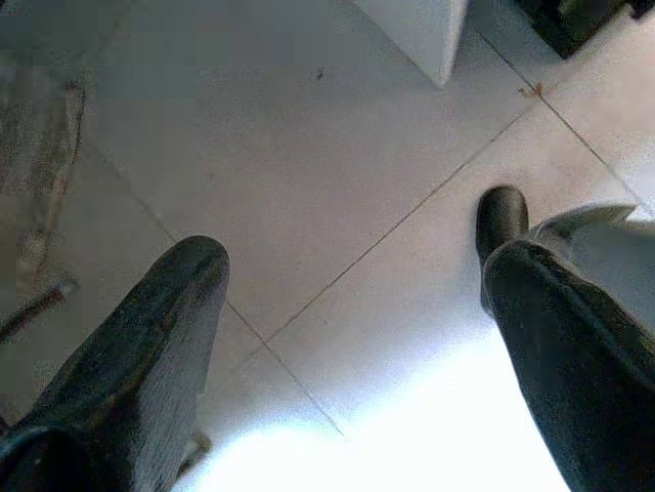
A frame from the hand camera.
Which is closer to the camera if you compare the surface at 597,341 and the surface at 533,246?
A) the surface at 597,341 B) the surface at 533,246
A)
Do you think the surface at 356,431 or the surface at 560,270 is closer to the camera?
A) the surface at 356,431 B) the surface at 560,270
B)
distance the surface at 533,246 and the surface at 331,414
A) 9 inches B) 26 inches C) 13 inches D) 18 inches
B)
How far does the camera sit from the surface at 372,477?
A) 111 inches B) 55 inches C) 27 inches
C)
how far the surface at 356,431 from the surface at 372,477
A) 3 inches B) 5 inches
A)
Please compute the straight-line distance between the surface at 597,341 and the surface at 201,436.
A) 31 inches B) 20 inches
A)
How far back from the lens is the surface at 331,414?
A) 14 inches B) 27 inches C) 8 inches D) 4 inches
B)
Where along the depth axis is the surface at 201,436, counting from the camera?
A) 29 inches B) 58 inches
A)
